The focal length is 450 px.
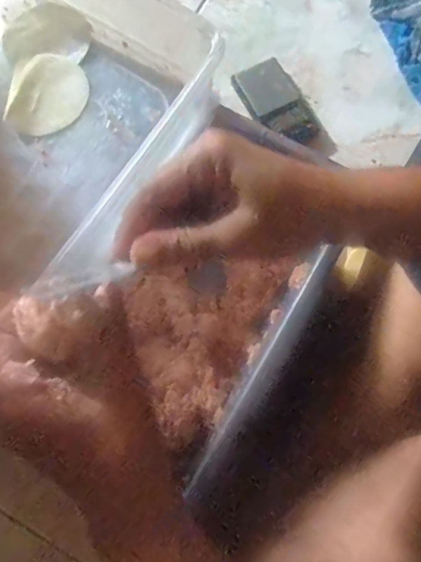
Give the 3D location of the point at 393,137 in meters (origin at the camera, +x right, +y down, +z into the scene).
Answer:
(0.206, -0.161, 0.501)

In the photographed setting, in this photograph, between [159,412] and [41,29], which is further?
[41,29]

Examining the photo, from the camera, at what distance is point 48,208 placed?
0.354 metres

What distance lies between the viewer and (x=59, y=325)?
0.651 feet

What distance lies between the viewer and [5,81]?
0.371 metres

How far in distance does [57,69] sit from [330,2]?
36.7cm

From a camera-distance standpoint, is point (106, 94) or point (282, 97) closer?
point (106, 94)

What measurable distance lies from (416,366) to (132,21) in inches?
14.53

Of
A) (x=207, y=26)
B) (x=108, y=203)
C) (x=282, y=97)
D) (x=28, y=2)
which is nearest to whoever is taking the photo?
(x=207, y=26)

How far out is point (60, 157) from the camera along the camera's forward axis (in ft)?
1.188

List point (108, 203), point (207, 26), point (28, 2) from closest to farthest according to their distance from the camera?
1. point (207, 26)
2. point (108, 203)
3. point (28, 2)

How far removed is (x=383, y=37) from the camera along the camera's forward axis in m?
0.533

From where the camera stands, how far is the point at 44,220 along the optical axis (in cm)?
35.2

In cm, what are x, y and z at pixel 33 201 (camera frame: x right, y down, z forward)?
(-14.3, -6.4, 35.6)

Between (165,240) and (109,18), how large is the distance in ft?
0.897

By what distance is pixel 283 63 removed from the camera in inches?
20.71

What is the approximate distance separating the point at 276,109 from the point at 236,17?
150 millimetres

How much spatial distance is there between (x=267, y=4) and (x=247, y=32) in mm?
48

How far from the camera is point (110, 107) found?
0.368 m

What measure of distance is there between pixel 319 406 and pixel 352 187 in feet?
0.615

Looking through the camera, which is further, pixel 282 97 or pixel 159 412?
pixel 282 97

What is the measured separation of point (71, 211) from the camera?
0.352 metres

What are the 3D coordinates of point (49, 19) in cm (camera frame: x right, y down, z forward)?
(-14.3, -23.3, 39.1)
